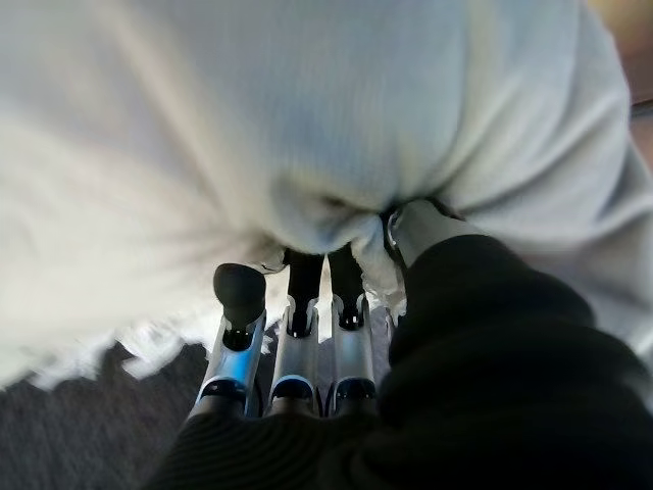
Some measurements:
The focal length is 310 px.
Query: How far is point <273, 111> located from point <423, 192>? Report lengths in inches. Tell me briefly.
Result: Taking depth into account, point <273, 111> and point <423, 192> are 1.8 inches apart.
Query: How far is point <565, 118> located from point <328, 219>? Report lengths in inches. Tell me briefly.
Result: Taking depth into account, point <565, 118> and point <328, 219> are 2.6 inches apart.
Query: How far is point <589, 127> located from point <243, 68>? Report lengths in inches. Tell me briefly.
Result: Taking depth into account, point <589, 127> and point <243, 68> are 3.4 inches apart.
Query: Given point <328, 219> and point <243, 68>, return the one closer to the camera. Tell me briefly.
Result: Depth-wise, of point <328, 219> and point <243, 68>, the nearer is point <243, 68>.
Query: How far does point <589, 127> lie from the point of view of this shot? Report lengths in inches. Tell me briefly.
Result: From where the picture was taken, point <589, 127> is about 3.1 inches away.
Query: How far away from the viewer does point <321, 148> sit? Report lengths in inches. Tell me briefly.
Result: From where the picture was taken, point <321, 148> is about 3.1 inches away.
